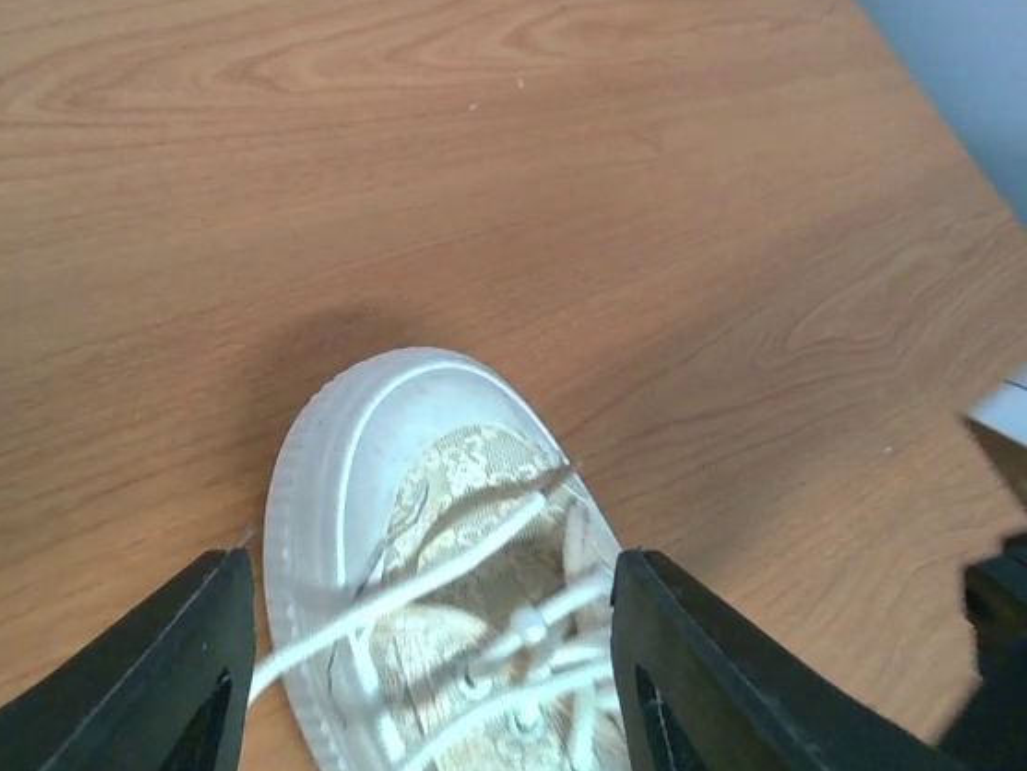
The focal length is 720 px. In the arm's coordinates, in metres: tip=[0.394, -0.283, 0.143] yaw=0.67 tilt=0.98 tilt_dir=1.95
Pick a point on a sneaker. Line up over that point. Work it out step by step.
Sneaker: pixel (443, 552)
Where the gripper would land: (274, 649)
Gap right in the image ≈ 0.040 m
Gap up in the image ≈ 0.025 m
Image right, in the arm's axes = (cos(yaw), sin(yaw)) = (cos(0.67), sin(0.67)) = (0.784, 0.621)
Image up, in the arm's axes = (-sin(yaw), cos(yaw)) = (-0.621, 0.784)
Move = gap right · image right + gap up · image up = 0.040 · (0.784, 0.621) + 0.025 · (-0.621, 0.784) = (0.016, 0.044) m
Target = tip + move = (0.394, -0.283) + (0.016, 0.044) = (0.410, -0.239) m
Length of the move = √(0.016² + 0.044²) = 0.047 m
Lined up to begin with (within 0.02 m)? 0.047 ≥ 0.02, so no
